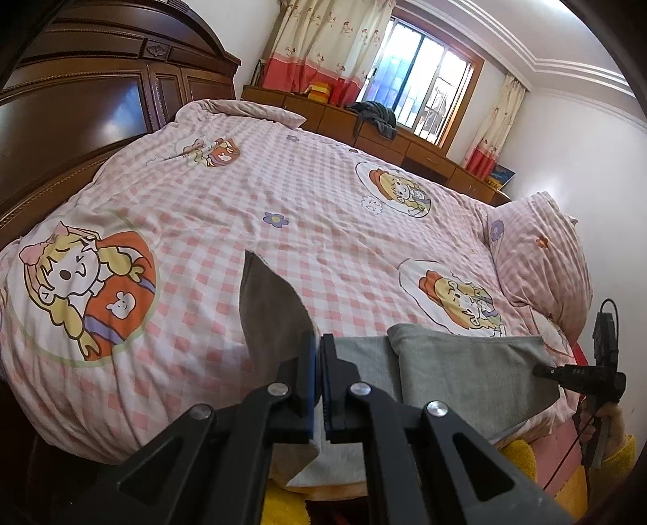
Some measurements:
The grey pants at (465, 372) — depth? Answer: 29.1 cm
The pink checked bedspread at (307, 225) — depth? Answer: 52.1 cm
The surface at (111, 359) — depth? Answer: 17.7 cm
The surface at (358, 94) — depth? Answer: 208.0 cm
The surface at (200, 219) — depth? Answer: 41.1 cm
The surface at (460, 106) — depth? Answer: 208.7 cm
